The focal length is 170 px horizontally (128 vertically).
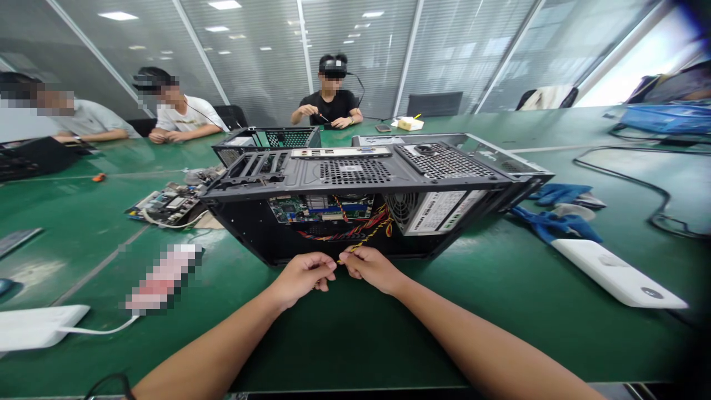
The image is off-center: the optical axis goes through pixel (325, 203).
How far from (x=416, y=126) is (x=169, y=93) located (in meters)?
1.729

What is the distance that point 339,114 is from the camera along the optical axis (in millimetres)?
1426

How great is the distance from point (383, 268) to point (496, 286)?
235 millimetres

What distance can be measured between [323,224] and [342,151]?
269 mm

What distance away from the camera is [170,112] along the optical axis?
4.428 ft

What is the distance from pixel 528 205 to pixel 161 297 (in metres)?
0.946

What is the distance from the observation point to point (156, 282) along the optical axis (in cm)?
38.7

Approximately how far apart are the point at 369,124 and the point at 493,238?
1291 millimetres

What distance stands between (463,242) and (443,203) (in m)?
0.290

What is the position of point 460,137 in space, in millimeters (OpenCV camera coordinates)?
(505, -330, 653)

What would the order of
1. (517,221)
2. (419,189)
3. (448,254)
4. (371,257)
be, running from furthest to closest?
1. (517,221)
2. (448,254)
3. (371,257)
4. (419,189)

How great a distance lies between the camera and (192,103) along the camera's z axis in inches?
51.69

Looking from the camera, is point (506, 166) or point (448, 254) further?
point (506, 166)

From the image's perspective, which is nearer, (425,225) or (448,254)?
(425,225)

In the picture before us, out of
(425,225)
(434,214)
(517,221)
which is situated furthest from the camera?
(517,221)

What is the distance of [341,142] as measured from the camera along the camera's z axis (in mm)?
1252

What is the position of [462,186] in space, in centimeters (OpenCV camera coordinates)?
(14.9, -2.5, 19.1)

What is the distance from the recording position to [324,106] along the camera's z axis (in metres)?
1.372

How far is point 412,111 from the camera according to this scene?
1.581 metres

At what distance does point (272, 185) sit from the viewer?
19.9 cm

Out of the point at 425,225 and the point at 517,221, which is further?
the point at 517,221

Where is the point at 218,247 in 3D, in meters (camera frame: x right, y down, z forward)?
(-0.269, 0.145, 0.439)

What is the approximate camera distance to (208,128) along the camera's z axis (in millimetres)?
1368
